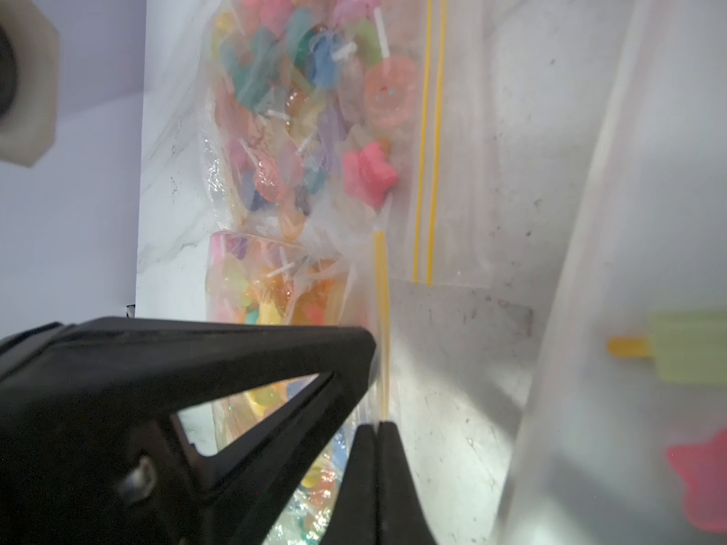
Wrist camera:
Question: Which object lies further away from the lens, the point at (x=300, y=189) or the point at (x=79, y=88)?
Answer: The point at (x=79, y=88)

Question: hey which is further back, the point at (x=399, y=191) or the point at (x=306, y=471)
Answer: The point at (x=399, y=191)

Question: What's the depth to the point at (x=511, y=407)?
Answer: Roughly 9.8 centimetres

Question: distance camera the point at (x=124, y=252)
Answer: Roughly 51.3 centimetres

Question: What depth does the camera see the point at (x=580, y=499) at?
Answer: Roughly 8.3 centimetres

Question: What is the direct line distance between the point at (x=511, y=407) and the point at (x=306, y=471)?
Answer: Roughly 6.7 centimetres

